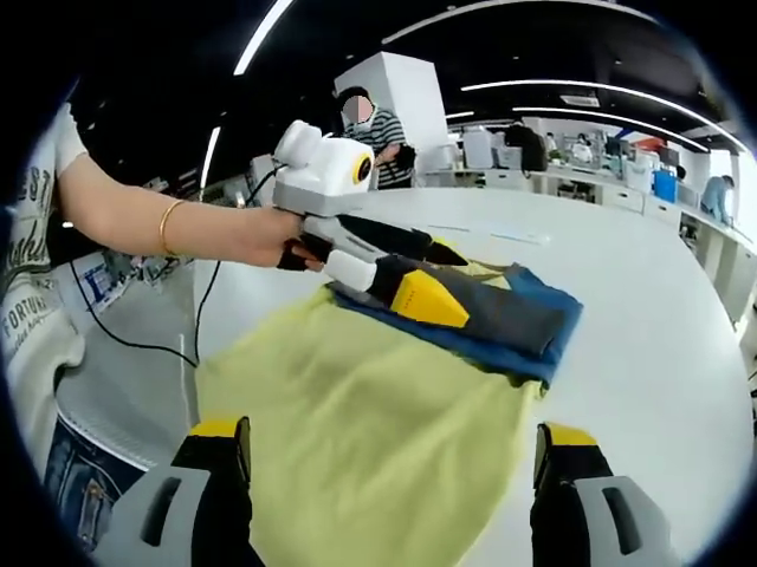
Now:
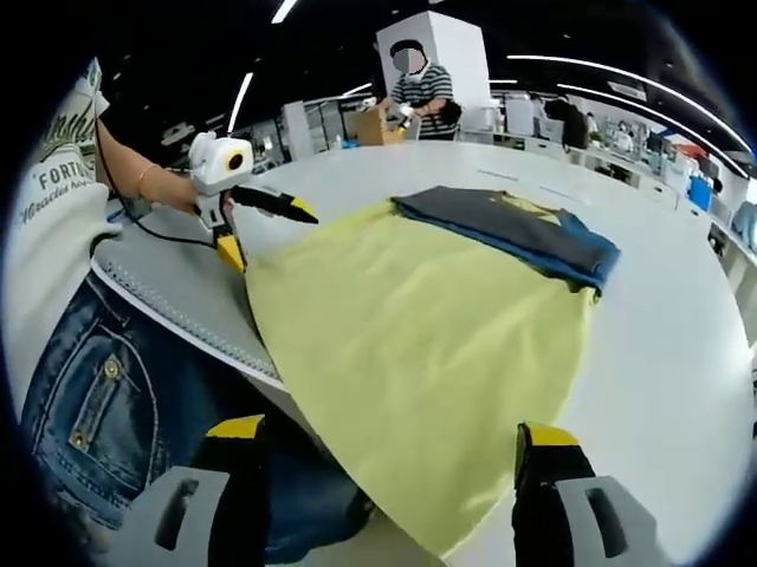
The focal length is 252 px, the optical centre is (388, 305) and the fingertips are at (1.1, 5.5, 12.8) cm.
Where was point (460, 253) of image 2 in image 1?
[390, 353]
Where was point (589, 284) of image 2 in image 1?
[534, 377]
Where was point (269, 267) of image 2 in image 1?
[215, 372]
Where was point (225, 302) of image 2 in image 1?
[181, 414]
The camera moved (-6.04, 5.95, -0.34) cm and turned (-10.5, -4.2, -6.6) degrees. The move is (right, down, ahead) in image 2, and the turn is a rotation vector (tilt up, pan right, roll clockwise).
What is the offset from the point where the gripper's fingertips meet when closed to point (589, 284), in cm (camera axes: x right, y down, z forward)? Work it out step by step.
Match in image 1: (534, 377)
Lens distortion: too large to triangulate
Depth by eye ≈ 18.3 cm
Right of the camera ≈ 19.3 cm
Down from the camera ≈ -2.1 cm
From the fingertips = (right, down, depth) - fingertips = (19.3, -2.1, 18.3) - (1.1, 5.5, 12.8) = (18.2, -7.6, 5.5) cm
Between the fingers? no
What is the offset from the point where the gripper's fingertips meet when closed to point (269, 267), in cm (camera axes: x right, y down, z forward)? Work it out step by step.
Match in image 1: (215, 372)
Lens distortion: too large to triangulate
Depth by eye ≈ 30.2 cm
Right of the camera ≈ -15.7 cm
Down from the camera ≈ -5.0 cm
From the fingertips = (right, down, depth) - fingertips = (-15.7, -5.0, 30.2) - (1.1, 5.5, 12.8) = (-16.8, -10.5, 17.4) cm
Between the fingers? no
